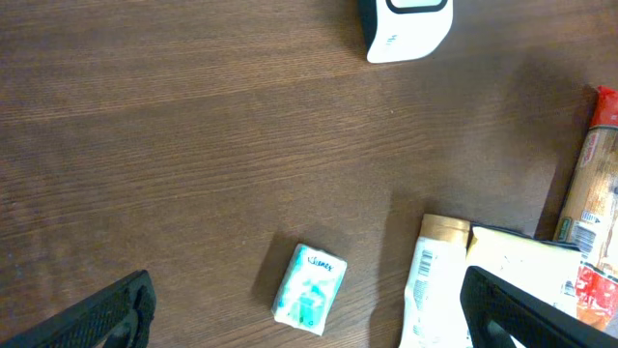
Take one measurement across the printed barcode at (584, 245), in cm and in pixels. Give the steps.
True span ~ 3.8 cm
Opposite edges: (584, 228), (584, 258)
Apparent span = 258 - 228 = 30 px
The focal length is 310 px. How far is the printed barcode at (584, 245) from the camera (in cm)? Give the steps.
Distance = focal length * true span / apparent span = 310 * 3.8 / 30 = 39.3 cm
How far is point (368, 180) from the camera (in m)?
0.363
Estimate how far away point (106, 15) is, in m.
0.333
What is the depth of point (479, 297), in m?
0.084
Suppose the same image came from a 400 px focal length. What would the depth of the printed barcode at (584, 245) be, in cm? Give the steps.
Distance = focal length * true span / apparent span = 400 * 3.8 / 30 = 50.7 cm
